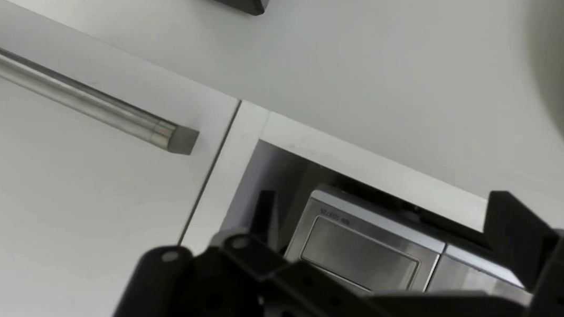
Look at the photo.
Question: The point at (497, 202) — depth? A rough figure will do.
Answer: about 14 cm

Question: Give me the range from the camera to the point at (438, 150). A rough figure will do.
Answer: about 57 cm

Question: Which is the more faraway one, the point at (141, 30) or the point at (350, 210)?
Answer: the point at (141, 30)

Question: What's the distance from my viewpoint to the point at (291, 71)? A rough figure will do.
Answer: about 61 cm

Question: Which is nearer to the camera, would you say: the point at (27, 116) or the point at (134, 29)?
Answer: the point at (27, 116)

